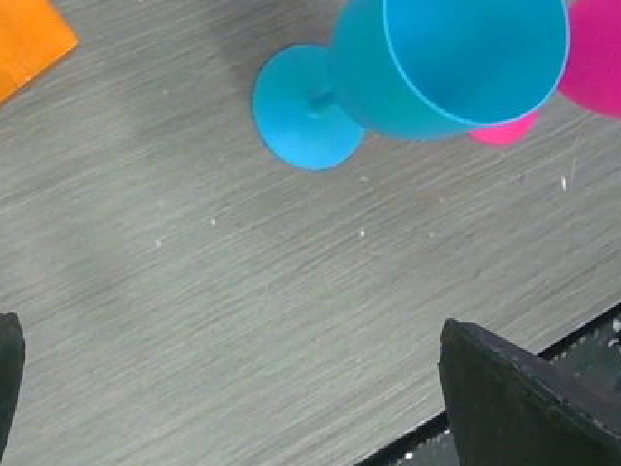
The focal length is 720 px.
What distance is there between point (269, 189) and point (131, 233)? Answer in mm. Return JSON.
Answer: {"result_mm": 85}
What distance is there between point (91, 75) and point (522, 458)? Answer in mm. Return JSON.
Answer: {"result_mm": 335}
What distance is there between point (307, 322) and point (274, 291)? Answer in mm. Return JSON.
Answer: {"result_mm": 29}
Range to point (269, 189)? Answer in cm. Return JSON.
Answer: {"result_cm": 42.3}
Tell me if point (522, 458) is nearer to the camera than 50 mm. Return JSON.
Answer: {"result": false}
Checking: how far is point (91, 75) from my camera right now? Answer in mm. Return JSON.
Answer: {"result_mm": 383}
